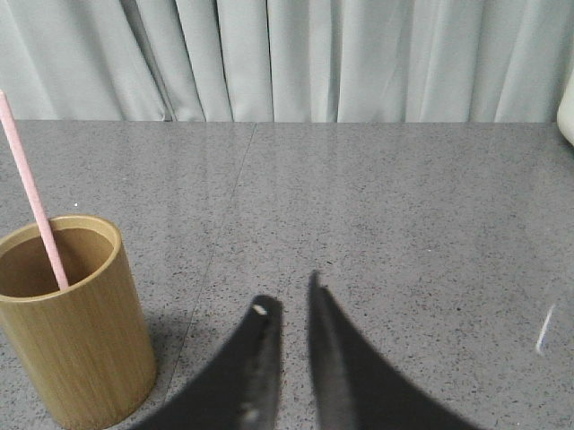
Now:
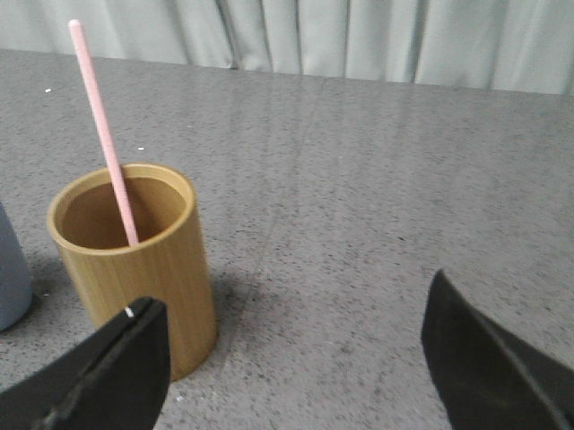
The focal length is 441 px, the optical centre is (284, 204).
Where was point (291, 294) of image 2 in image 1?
[229, 326]
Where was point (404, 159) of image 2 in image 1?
[330, 191]
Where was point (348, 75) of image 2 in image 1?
[276, 119]
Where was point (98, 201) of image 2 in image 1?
[28, 255]
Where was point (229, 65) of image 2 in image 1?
[162, 118]
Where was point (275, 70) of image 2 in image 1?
[208, 119]
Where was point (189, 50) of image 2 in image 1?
[123, 107]
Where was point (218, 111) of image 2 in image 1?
[153, 162]
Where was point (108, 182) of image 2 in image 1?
[38, 236]
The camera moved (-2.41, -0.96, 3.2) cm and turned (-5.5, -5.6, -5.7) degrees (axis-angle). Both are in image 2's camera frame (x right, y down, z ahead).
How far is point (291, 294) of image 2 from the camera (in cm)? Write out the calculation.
Same point in image 1: (229, 326)
Lens distortion: small
Corrected for the turn = (229, 326) rotated by (5.5, 5.6, 5.7) degrees = (264, 277)
Disparity in x = 264 - 291 = -27 px
Pixels from centre = 264 - 284 = -20 px
Depth = (focal length · move right - pixels from centre · move ahead) / disparity = (441 · (-2.41) - (-20) · 3.2) / (-27) = (-1062.81 - (-64)) / (-27) = -998.81 / (-27) = 37.0 cm
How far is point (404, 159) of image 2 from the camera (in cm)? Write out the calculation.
Same point in image 1: (330, 191)
Lens distortion: small
Corrected for the turn = (330, 191) rotated by (5.5, 5.6, 5.7) degrees = (378, 155)
Disparity in x = 378 - 404 = -26 px
Pixels from centre = 378 - 284 = 94 px
Depth = (focal length · move right - pixels from centre · move ahead) / disparity = (441 · (-2.41) - 94 · 3.2) / (-26) = (-1062.81 - 300.8) / (-26) = -1363.61 / (-26) = 52.4 cm
